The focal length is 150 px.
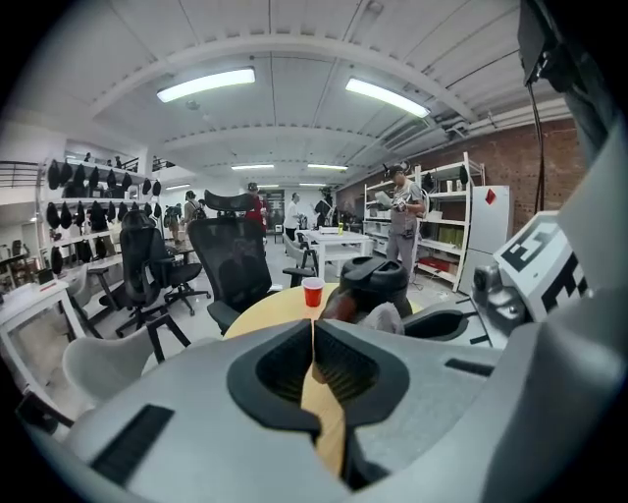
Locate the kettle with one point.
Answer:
(375, 284)

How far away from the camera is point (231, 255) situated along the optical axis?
85.1 centimetres

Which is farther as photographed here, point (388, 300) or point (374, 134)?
point (374, 134)

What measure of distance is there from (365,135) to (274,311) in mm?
3877

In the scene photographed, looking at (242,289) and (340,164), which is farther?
(340,164)

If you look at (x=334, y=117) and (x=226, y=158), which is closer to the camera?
(x=334, y=117)

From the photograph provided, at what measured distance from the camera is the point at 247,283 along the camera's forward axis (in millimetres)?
920

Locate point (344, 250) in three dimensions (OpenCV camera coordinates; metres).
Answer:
(0.427, 0.046, 1.858)

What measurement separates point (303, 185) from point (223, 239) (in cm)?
492.6

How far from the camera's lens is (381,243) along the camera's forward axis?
3.48 m

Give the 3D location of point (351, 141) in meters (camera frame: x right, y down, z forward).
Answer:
(0.915, -2.364, 2.888)

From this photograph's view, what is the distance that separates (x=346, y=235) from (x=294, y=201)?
212.7 cm

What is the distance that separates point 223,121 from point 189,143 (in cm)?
99.8

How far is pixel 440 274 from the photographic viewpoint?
6.413ft

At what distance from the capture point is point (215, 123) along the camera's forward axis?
201.3 cm

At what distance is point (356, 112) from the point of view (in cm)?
202.6

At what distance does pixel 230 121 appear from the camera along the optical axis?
206.5 cm

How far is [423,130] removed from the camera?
1.82 m
